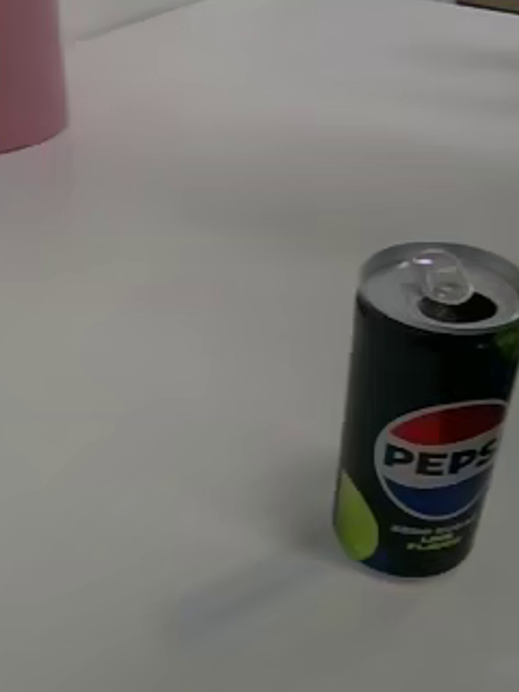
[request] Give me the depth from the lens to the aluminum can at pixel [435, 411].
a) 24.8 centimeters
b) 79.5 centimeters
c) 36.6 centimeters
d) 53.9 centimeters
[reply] a
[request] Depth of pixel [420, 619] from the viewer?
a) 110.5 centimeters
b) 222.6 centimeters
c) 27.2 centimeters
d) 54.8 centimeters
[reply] c
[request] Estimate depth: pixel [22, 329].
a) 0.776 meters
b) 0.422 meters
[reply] b
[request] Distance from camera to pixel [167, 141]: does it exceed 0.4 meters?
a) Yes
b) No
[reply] a
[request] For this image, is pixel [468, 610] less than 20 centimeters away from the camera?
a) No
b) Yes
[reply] a
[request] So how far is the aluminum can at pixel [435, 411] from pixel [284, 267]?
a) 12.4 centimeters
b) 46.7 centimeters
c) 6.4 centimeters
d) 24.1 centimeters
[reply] d
